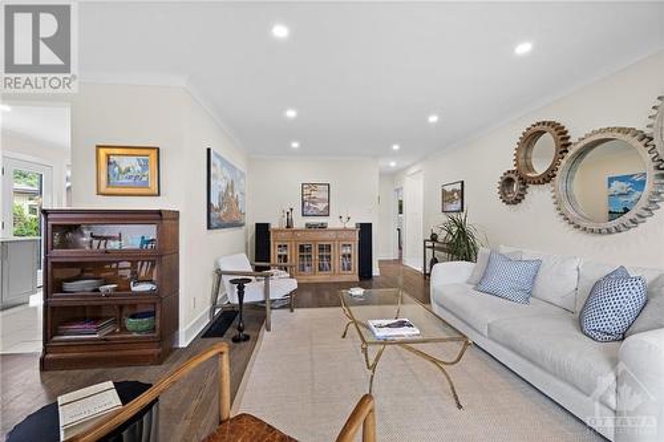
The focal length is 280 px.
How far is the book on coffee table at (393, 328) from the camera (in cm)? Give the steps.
Endpoints: (371, 331), (419, 329)
Physical span ≈ 34.1 cm
Span in pixels = √((419 − 371)² + (331 − 329)²) = 48 px
Distance = focal length × physical span ÷ span in pixels = 280 × 34.1 ÷ 48 = 198.9 cm
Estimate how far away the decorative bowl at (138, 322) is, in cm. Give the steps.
Endpoints: (125, 322), (155, 322)
Physical span ≈ 25.2 cm
Span in pixels = 155 − 125 = 30 px
Distance = focal length × physical span ÷ span in pixels = 280 × 25.2 ÷ 30 = 235.2 cm
